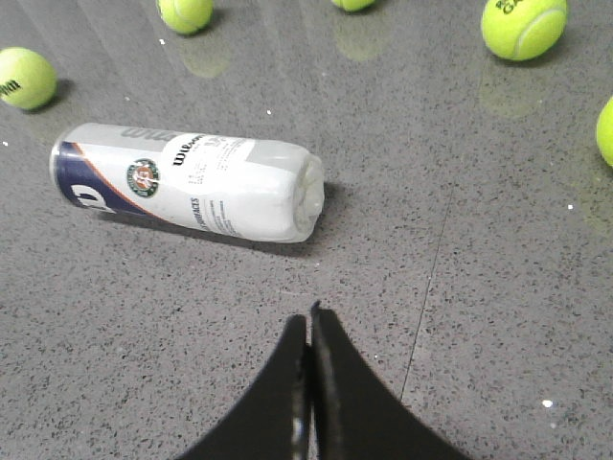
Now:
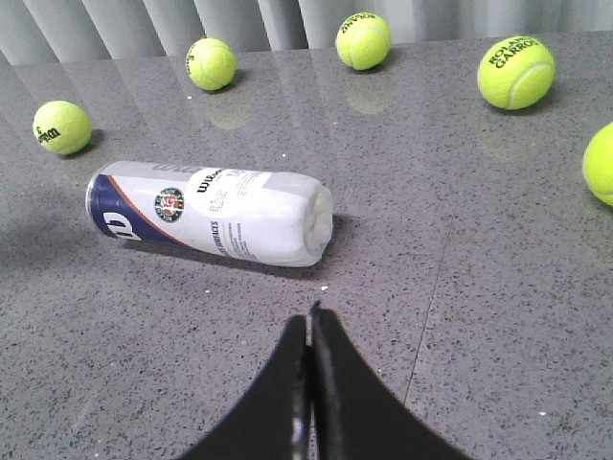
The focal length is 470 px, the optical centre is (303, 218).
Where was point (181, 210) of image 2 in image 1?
[157, 184]
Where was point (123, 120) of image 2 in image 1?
[90, 68]
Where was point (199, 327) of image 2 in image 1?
[184, 307]
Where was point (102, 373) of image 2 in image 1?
[82, 358]
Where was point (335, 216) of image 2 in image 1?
[326, 183]
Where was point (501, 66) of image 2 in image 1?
[509, 12]
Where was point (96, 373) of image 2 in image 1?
[75, 358]
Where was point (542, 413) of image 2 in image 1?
[547, 403]
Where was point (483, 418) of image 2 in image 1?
[485, 408]
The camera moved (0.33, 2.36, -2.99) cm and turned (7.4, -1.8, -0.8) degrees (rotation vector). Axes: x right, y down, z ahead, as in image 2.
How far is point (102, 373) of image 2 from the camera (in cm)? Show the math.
In image 1: (82, 358)
Lens distortion: small
Without the rotation = (82, 358) rotated by (-7.4, 1.8, 0.8) degrees = (87, 421)
Parallax in y = 421 - 373 = 48 px
Pixels from centre = 421 - 218 = 203 px
Depth = (focal length * move down - pixels from centre * move ahead) / parallax = (470 * 2.36 - 203 * (-2.99)) / 48 = (1109.2 - (-606.97)) / 48 = 1716.17 / 48 = 35.8 cm
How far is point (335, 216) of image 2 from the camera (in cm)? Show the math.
In image 1: (326, 183)
Lens distortion: small
Without the rotation = (326, 183) rotated by (-7.4, 1.8, 0.8) degrees = (341, 244)
Parallax in y = 244 - 216 = 28 px
Pixels from centre = 244 - 218 = 26 px
Depth = (focal length * move down - pixels from centre * move ahead) / parallax = (470 * 2.36 - 26 * (-2.99)) / 28 = (1109.2 - (-77.74)) / 28 = 1186.94 / 28 = 42.4 cm
